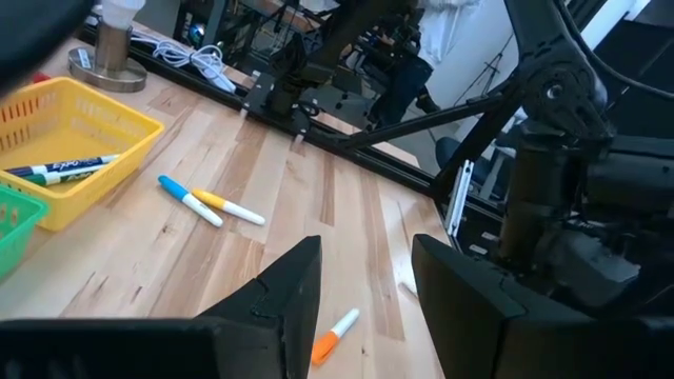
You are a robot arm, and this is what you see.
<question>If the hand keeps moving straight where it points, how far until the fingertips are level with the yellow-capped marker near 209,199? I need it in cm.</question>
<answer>approximately 26.4 cm</answer>
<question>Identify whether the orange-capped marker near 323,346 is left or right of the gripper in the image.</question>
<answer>left</answer>
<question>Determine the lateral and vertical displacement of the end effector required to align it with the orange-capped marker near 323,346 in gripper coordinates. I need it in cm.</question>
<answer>left: 2.5 cm, down: 18.7 cm</answer>
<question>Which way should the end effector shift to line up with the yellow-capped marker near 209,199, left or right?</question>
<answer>left</answer>
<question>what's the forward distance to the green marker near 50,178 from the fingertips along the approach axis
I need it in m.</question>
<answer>approximately 0.198 m</answer>
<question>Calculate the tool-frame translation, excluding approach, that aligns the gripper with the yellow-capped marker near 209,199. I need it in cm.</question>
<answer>left: 15.9 cm, down: 8.4 cm</answer>
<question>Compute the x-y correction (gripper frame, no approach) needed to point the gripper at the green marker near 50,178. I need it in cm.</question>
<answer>left: 27.7 cm, down: 3.8 cm</answer>
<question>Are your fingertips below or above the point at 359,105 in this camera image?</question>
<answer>below</answer>
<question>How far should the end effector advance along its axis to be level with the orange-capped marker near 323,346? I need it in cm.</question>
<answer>approximately 15.2 cm</answer>
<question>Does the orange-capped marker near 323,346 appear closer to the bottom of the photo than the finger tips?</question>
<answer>yes</answer>
